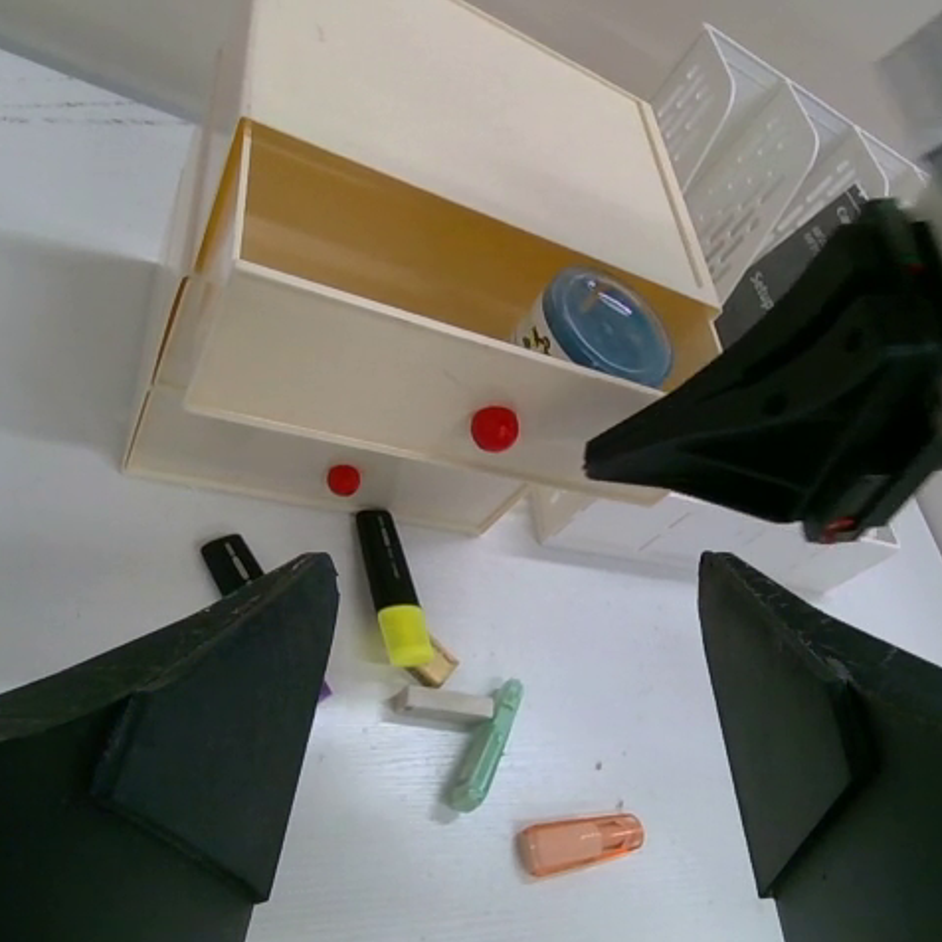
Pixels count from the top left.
Suppose the right side of the image were blacked out. Would the part of the drawer at (x=177, y=448) be hidden? No
Suppose someone pokes the drawer at (x=177, y=448) so it slides right in the picture; does it go away from the centre or toward the centre of the frame? Toward the centre
